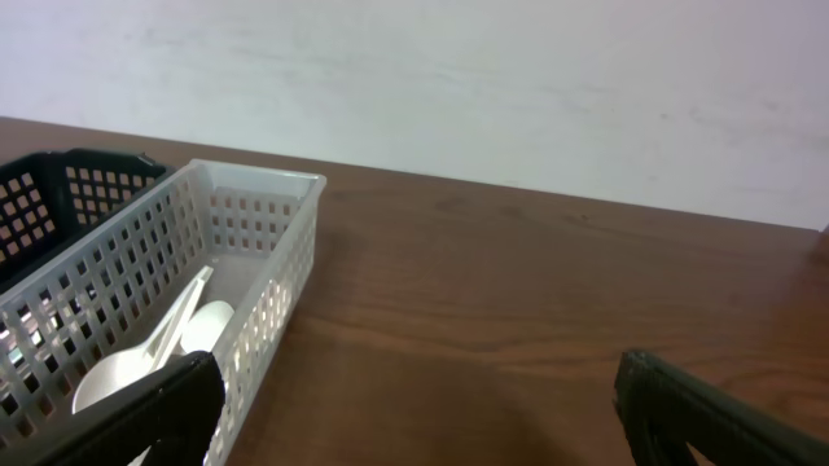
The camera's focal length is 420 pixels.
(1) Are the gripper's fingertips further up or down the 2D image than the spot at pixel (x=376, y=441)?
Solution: up
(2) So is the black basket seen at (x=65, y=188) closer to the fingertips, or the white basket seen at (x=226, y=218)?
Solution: the white basket
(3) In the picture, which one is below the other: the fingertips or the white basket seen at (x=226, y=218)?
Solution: the fingertips
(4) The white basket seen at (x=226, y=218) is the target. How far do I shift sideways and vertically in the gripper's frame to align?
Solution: 17.1 cm left and 7.8 cm down
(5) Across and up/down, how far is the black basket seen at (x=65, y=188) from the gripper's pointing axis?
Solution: 30.3 cm left and 4.6 cm down
